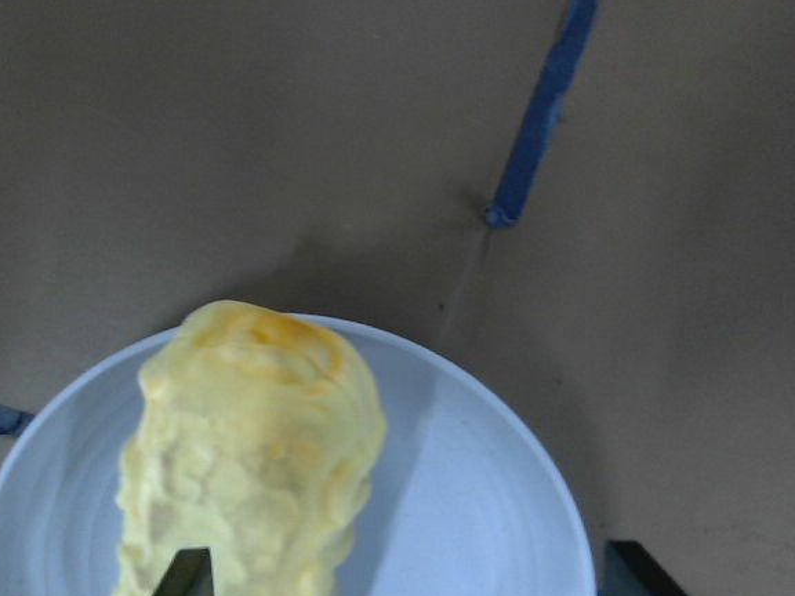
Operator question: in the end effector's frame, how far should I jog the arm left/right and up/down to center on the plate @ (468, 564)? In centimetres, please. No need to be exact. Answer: right by 3 centimetres / down by 3 centimetres
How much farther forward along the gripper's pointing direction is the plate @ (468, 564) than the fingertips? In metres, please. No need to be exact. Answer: about 0.06 metres
